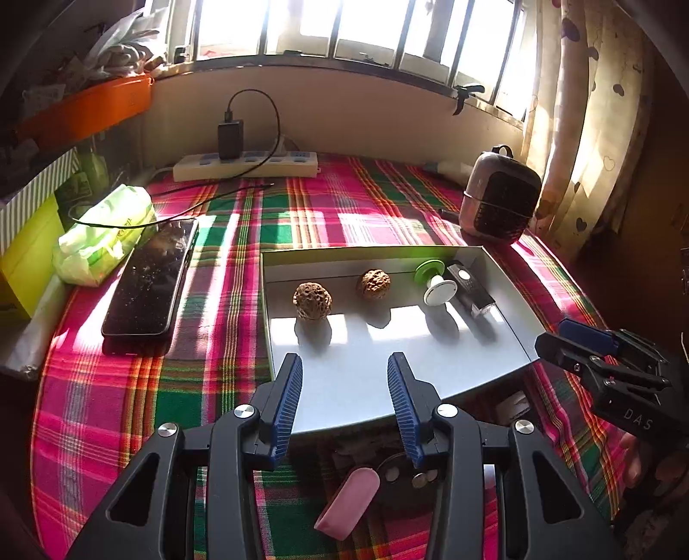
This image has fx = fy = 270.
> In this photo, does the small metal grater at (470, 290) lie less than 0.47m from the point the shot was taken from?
Yes
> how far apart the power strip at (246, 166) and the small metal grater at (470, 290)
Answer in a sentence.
I get 0.375m.
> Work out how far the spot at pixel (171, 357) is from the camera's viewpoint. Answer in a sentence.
The depth is 0.168m.
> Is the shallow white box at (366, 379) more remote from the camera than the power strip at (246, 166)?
No
